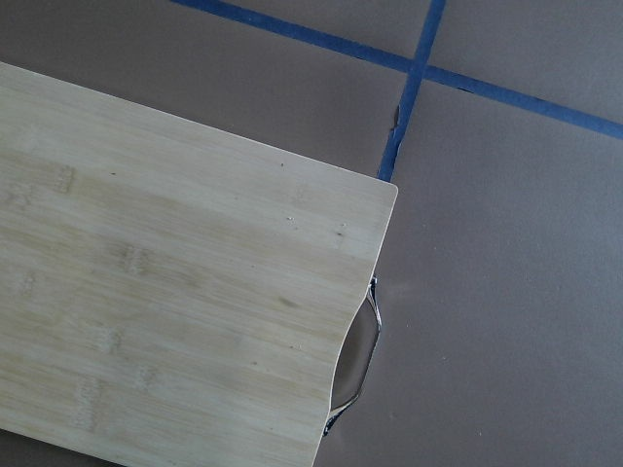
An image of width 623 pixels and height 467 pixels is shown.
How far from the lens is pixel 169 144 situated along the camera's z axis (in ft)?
1.022

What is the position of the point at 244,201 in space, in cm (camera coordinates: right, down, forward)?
(-4.7, -2.1, 31.2)

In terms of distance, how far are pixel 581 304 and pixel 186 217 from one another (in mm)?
291

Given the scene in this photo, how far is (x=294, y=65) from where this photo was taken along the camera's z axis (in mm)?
321

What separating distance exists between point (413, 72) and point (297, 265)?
16.1cm

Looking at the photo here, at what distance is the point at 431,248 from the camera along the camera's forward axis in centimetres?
32.5

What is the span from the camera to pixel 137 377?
31.3 cm

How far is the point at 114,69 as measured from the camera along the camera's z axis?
31.8 centimetres

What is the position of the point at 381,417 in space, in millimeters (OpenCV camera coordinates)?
(50, 135, 326)

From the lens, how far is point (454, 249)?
32.5cm

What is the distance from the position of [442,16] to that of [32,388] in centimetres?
39.2

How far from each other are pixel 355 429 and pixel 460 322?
109 millimetres

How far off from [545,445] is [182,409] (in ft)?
0.867

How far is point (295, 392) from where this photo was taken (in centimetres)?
31.4

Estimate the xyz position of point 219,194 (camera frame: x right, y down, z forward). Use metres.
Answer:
(-0.064, -0.026, 0.311)

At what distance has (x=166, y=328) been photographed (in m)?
0.312

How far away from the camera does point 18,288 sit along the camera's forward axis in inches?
12.30

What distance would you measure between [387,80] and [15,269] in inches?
11.57
